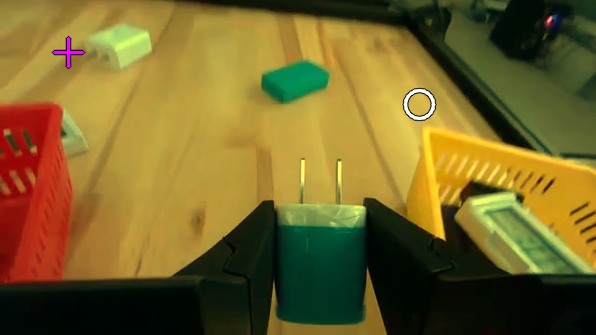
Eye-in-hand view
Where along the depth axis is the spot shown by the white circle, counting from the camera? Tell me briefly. Approximately 32.1 cm.
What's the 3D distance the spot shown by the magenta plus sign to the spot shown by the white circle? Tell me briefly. It comes to 36.0 cm.
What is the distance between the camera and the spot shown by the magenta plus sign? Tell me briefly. The spot shown by the magenta plus sign sits about 29.7 cm away.
